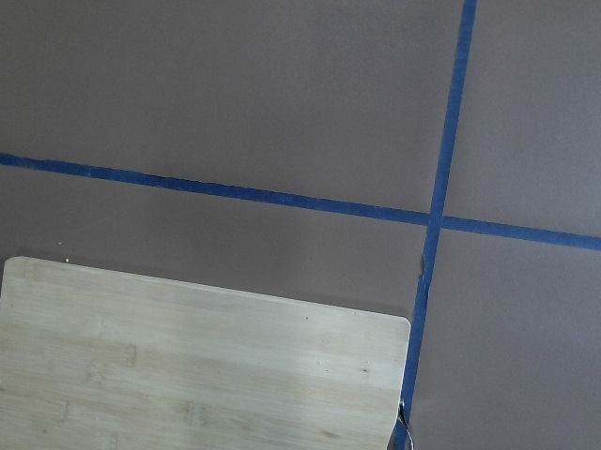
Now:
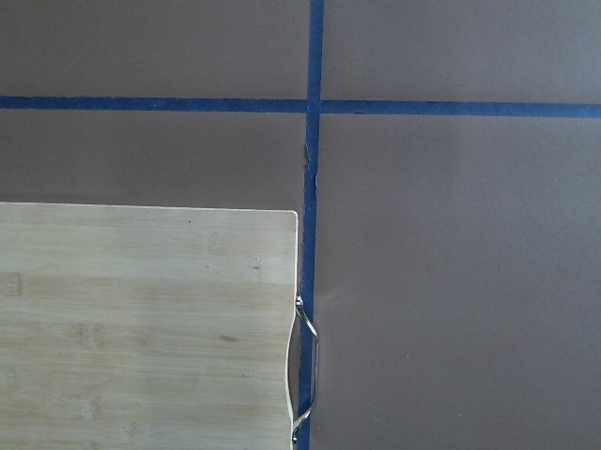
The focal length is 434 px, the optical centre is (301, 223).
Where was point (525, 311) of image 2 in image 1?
out of view
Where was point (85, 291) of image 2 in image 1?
[197, 370]
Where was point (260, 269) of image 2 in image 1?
[369, 372]
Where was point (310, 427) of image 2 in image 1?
out of view
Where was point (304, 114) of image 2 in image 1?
[425, 227]
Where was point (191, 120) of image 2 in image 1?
[316, 219]
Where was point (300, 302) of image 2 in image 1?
[401, 407]
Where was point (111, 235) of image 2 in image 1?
[228, 321]
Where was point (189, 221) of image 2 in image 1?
[305, 317]
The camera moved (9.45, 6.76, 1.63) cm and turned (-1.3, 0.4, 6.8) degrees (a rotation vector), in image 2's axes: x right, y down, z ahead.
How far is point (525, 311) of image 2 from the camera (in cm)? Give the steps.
In image 1: out of view, so can't triangulate
Estimated depth ≈ 33.5 cm
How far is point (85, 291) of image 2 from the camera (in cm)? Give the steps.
In image 1: (197, 370)
Lens distortion: small
With the camera's turn undone = (197, 370) rotated by (1.3, -0.4, -6.8) degrees = (212, 371)
Shift in x = 212 − 85 = 127 px
Pixels from centre = 212 − 301 = -89 px
Depth = (focal length × move right − pixels from centre × move ahead) ÷ shift = (434 × 9.45 − (-89) × 1.63) ÷ 127 = (4101.3 − (-145.07)) ÷ 127 = 4246.37 ÷ 127 = 33.4 cm
